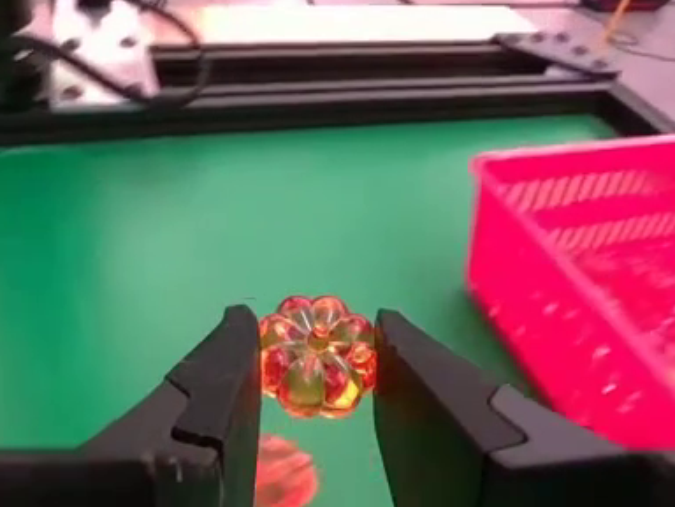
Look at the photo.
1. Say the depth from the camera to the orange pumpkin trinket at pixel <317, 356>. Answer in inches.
The estimated depth of the orange pumpkin trinket at pixel <317, 356> from the camera is 4 in.
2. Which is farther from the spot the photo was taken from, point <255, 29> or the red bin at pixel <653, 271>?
In terms of distance to the camera, between point <255, 29> and the red bin at pixel <653, 271> the larger belongs to point <255, 29>.
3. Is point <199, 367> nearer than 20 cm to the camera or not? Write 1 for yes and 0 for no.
1
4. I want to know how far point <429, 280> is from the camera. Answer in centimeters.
Relative to the camera, point <429, 280> sits at a depth of 25 cm.
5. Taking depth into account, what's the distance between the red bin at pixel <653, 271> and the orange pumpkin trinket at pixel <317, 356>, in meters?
Straight-line distance, the red bin at pixel <653, 271> to the orange pumpkin trinket at pixel <317, 356>: 0.23 m.
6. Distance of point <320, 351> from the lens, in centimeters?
Point <320, 351> lies at roughly 10 cm from the camera.
